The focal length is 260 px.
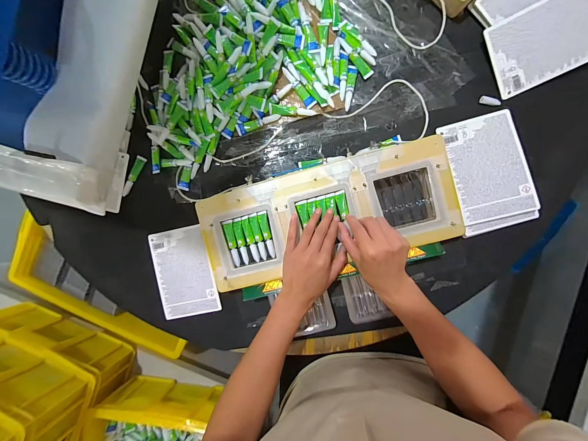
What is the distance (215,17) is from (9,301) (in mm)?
1323

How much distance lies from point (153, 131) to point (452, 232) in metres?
0.55

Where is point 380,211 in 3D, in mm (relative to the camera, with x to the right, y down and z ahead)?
(143, -15, 425)

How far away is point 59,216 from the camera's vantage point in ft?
1.63

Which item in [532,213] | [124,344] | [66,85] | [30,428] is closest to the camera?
[66,85]

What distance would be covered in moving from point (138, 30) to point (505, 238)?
0.64 metres

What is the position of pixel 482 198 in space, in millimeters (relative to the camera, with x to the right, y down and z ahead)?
(308, -35, 421)

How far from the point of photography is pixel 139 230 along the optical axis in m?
0.54

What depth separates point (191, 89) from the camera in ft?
1.49

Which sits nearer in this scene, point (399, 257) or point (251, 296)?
point (399, 257)

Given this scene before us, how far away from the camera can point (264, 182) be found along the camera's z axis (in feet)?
1.45

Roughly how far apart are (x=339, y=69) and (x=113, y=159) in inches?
15.26

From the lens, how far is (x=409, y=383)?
0.39 m

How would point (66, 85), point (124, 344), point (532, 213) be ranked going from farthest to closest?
point (124, 344) → point (532, 213) → point (66, 85)

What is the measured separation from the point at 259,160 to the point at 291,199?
0.348ft

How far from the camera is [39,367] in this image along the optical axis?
582 millimetres

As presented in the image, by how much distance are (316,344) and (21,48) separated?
0.60 metres

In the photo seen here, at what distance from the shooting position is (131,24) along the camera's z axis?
333mm

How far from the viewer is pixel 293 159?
476 mm

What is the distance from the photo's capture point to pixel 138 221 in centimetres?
52.5

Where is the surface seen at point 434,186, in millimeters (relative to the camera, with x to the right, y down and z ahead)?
(229, -55, 418)

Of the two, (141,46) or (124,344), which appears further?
(124,344)

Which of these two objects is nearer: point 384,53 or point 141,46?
point 141,46
